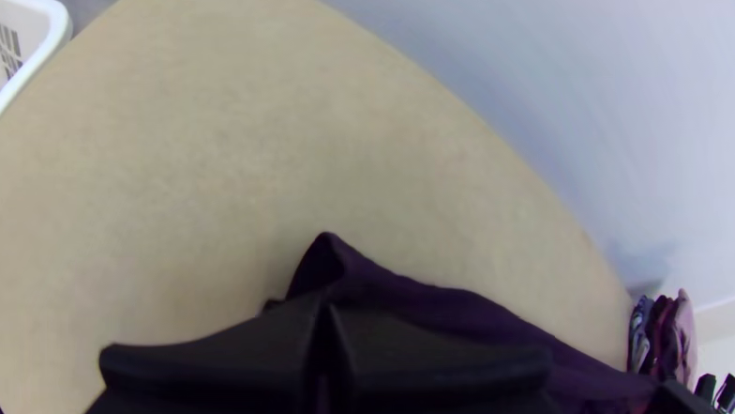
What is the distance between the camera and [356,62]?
24.7 centimetres

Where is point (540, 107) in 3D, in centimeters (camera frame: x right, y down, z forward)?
(21.4, -12.0, 34.2)

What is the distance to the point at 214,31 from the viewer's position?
7.34 inches

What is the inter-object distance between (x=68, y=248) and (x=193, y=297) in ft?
0.24

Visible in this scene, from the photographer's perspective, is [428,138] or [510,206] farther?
[510,206]

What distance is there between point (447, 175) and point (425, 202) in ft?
0.13

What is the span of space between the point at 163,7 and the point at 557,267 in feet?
1.50

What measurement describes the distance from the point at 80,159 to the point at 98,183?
20 millimetres

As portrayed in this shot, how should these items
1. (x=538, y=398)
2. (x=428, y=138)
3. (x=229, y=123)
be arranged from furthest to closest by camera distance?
(x=428, y=138) → (x=229, y=123) → (x=538, y=398)

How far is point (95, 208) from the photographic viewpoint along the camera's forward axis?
12.0 centimetres

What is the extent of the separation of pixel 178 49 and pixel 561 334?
1.466 ft

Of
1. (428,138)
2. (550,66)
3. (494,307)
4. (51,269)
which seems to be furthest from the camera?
(550,66)

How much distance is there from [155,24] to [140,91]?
0.06 meters

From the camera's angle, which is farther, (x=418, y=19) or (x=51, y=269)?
(x=418, y=19)

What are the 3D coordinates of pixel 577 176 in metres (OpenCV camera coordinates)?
(0.318, -0.046, 0.410)

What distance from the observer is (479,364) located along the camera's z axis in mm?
42

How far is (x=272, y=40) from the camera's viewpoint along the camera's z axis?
0.21 metres

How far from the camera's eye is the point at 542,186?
35.7 centimetres

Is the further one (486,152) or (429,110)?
(486,152)

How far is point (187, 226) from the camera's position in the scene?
14.5 cm

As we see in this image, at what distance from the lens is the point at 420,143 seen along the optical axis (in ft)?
0.83

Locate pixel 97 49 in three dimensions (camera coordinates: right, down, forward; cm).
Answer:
(-17.0, -10.7, 13.7)

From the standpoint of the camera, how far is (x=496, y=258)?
26.4 centimetres
